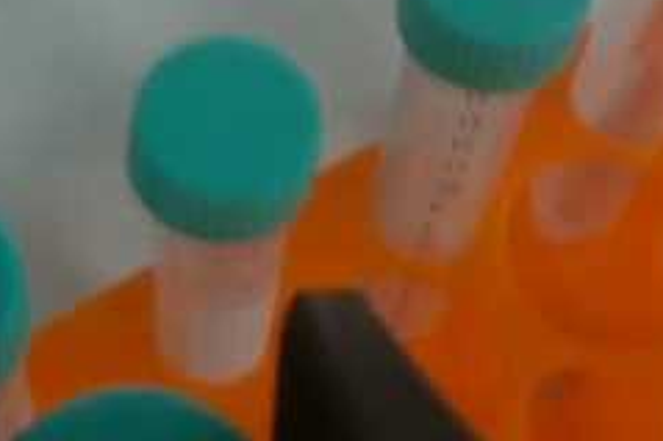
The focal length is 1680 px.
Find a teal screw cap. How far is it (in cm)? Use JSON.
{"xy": [226, 123], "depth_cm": 17.4}
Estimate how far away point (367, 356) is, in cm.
10.8
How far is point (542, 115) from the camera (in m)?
0.24
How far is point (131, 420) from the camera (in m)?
0.11
